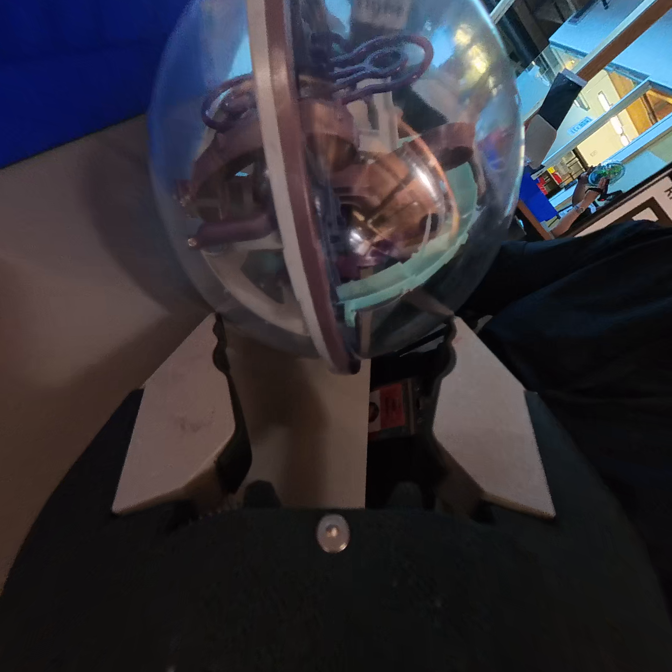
Could you tell me how far apart pixel <117, 628> and pixel <192, 163> really are?
A. 20.7 cm
B. 10.3 cm
B. 10.3 cm
Check which of pixel <639, 546> and pixel <167, 388> is farther from the camera.
A. pixel <639, 546>
B. pixel <167, 388>
B. pixel <167, 388>
Let me know how far beyond pixel <117, 628> pixel <526, 358> sits along the viewing direction.
A. 60.3 cm
B. 29.5 cm
B. 29.5 cm
How far off is pixel <182, 149> from pixel <167, 388>?
A. 1.7 cm
B. 7.2 cm
C. 0.8 cm
D. 3.5 cm
B. 7.2 cm
distance from camera to pixel <182, 149>?
A. 8.5 cm
B. 15.8 cm
C. 2.5 cm
D. 4.6 cm
A. 8.5 cm
What depth would a depth sensor at the camera report for pixel <14, 261>?
A. 5.8 cm
B. 11.9 cm
C. 2.8 cm
B. 11.9 cm
Let me know the depth of pixel <192, 163>.
A. 27.0 cm
B. 15.1 cm
C. 8.4 cm
D. 48.3 cm
C. 8.4 cm
